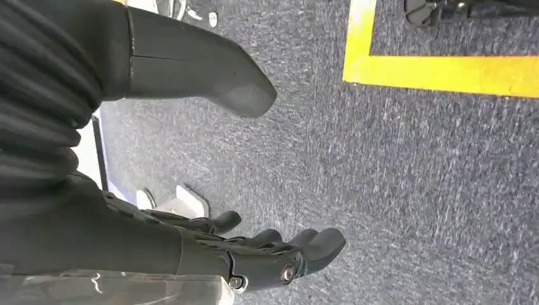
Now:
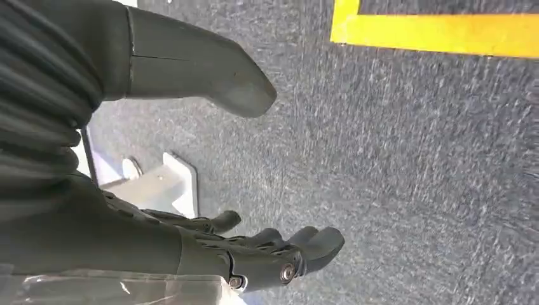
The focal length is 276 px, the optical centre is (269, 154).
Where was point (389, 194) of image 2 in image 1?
[408, 235]
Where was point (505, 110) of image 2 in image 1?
[529, 150]
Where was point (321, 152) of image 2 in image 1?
[336, 189]
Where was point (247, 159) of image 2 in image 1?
[260, 194]
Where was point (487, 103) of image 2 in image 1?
[508, 143]
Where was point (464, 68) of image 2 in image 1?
[482, 108]
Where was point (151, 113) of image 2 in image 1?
[166, 146]
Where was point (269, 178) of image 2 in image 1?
[282, 214]
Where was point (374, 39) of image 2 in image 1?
[387, 79]
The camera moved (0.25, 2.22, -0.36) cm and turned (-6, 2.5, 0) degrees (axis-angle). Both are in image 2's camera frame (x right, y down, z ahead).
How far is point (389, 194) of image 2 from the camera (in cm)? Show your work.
Same point in image 1: (408, 235)
Lens distortion: small
Corrected for the turn = (408, 235) rotated by (6, -2.5, 0) degrees = (390, 203)
Parallax in y = 203 - 194 = 9 px, too small to triangulate
Depth by eye ≈ 64.4 cm
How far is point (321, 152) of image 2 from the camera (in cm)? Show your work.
Same point in image 1: (336, 189)
Lens distortion: small
Corrected for the turn = (336, 189) rotated by (6, -2.5, 0) degrees = (323, 160)
Parallax in y = 160 - 152 = 8 px, too small to triangulate
Depth by eye ≈ 74.9 cm
